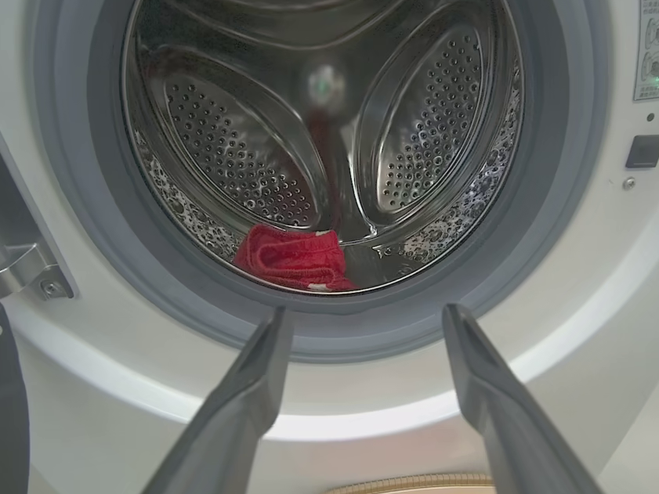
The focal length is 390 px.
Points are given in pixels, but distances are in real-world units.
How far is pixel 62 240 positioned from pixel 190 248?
8.4cm

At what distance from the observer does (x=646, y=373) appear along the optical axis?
0.999ft

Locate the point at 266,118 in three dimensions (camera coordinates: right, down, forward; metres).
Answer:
(-0.088, -0.177, 0.539)

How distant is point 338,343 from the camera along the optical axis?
0.957 feet

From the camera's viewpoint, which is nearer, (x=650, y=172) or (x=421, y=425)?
(x=650, y=172)

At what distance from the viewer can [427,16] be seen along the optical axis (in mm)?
445

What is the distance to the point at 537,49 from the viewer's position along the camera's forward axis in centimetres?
20.6

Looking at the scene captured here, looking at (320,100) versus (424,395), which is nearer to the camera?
(424,395)

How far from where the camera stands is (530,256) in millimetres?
253

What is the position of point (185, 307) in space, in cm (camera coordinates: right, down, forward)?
(-9.7, 4.1, 26.6)

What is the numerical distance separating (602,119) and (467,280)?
0.13 metres

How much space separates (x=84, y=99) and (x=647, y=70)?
0.30m

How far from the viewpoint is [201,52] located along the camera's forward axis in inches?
19.46

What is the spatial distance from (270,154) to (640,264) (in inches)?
17.95

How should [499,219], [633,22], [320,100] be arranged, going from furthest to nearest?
[320,100] → [499,219] → [633,22]

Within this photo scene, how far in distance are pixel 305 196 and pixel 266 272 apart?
26.6 centimetres

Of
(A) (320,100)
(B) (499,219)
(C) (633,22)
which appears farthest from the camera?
(A) (320,100)

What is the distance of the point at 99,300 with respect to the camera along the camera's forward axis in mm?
261

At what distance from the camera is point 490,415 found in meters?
0.07

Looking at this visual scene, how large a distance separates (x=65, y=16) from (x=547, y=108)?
0.825 ft

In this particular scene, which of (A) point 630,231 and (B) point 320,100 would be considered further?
(B) point 320,100

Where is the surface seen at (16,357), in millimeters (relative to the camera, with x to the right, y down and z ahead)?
(-174, 62, 222)

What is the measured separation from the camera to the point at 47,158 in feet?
0.69
